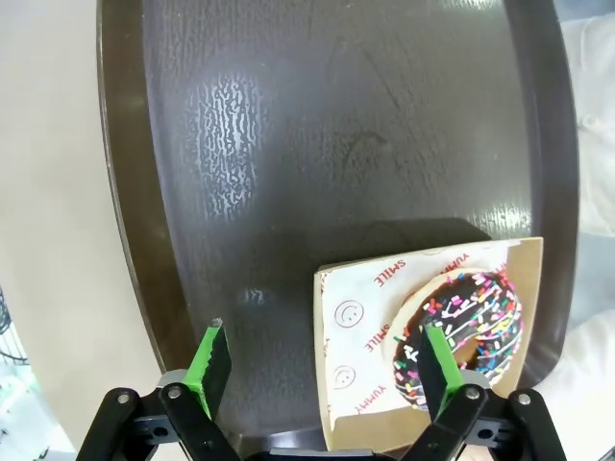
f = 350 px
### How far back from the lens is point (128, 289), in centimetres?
Approximately 37.8 centimetres.

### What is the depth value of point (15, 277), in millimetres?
Approximately 346 millimetres.

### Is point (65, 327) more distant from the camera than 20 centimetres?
Yes.

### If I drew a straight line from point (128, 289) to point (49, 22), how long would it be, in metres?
Approximately 0.364 metres.

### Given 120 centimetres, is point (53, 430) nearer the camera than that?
Yes.

